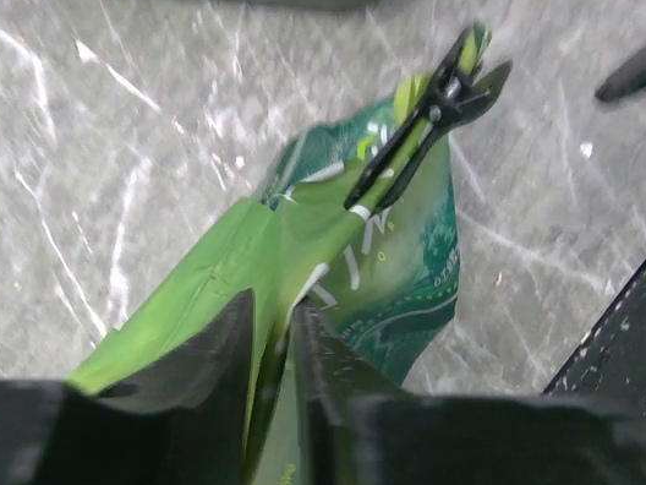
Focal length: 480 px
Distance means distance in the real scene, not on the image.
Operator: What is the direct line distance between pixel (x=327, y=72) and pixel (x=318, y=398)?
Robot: approx. 326 millimeters
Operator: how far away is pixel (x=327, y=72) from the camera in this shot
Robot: approx. 361 millimeters
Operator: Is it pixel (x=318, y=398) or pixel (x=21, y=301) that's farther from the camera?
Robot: pixel (x=21, y=301)
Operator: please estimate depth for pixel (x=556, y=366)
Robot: approx. 312 millimeters
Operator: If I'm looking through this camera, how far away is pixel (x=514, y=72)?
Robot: approx. 357 millimeters
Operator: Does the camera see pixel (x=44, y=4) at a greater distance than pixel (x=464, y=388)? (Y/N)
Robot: Y
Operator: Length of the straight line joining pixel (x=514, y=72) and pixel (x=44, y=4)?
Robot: approx. 379 millimeters
